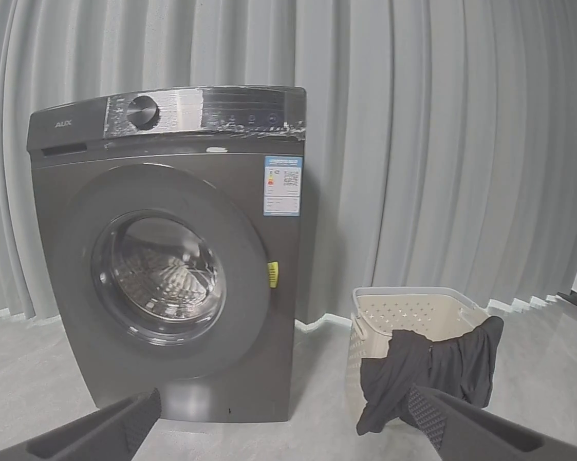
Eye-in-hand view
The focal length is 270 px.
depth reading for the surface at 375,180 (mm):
1055
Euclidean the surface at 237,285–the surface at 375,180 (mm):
777
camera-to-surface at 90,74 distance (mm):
846
